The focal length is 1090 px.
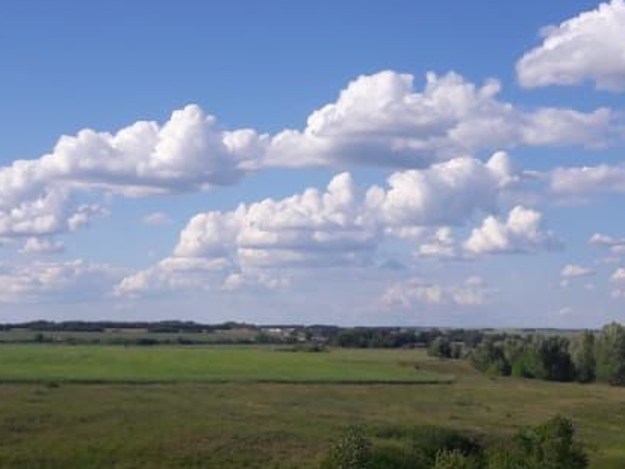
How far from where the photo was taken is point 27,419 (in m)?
61.6

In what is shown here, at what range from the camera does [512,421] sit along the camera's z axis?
254 feet

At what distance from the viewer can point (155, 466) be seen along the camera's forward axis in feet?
165

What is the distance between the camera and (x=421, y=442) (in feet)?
181

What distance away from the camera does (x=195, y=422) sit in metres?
64.4

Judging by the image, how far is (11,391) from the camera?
7956 cm

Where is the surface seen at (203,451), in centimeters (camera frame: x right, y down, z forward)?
(-539, 1064, 5440)

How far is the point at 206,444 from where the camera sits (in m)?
56.5

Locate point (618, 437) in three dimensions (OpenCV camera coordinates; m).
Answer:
(19.65, 13.03, 71.75)

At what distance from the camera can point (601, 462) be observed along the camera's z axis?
55371 millimetres

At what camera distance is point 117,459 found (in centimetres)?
5126
